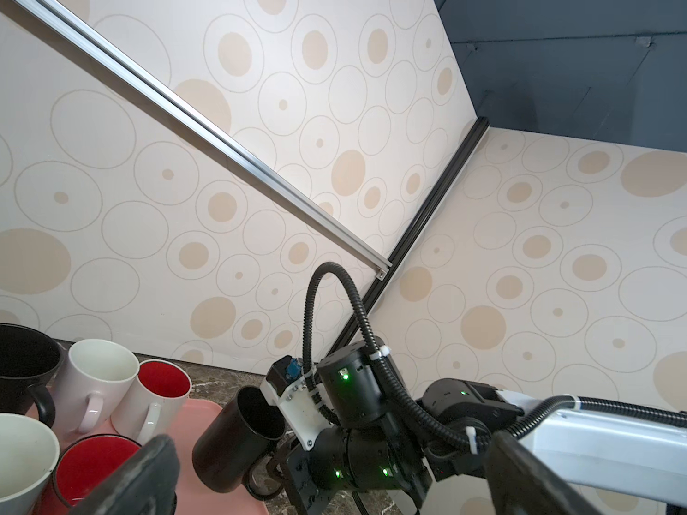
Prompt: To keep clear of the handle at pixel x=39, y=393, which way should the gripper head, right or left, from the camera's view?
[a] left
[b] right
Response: b

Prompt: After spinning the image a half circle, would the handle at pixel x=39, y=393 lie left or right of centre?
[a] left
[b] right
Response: b

